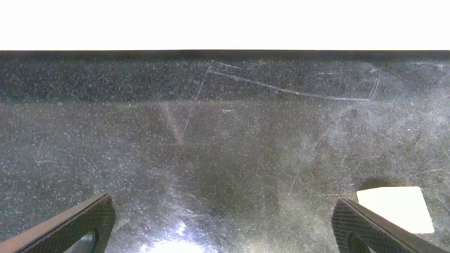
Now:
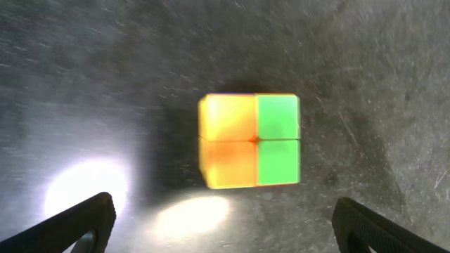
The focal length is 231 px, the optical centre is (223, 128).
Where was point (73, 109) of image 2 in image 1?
[301, 191]
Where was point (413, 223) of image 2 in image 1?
out of view
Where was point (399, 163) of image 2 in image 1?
out of view
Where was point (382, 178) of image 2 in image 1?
out of view
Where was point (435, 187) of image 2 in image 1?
out of view
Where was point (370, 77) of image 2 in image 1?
out of view
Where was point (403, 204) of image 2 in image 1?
out of view
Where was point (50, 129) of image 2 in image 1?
[293, 201]
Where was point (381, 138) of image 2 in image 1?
out of view
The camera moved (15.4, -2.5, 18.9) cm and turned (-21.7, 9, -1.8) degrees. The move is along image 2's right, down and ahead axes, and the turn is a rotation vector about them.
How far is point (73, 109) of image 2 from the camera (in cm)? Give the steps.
Match in image 1: (301, 191)
Lens distortion: small
With the camera's turn undone = (301, 191) rotated by (21.7, -9, 1.8) degrees = (260, 103)
Parallax in x = 260 - 73 = 187 px
Pixels from centre = 260 - 223 = 37 px
Depth = (focal length · move right - pixels from centre · move ahead) / parallax = (231 · 15.4 - 37 · 18.9) / 187 = (3557.4 - 699.3) / 187 = 2858.1 / 187 = 15.3 cm
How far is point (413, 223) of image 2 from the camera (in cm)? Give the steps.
Match in image 1: out of view, so can't triangulate
Depth ≈ 20.3 cm
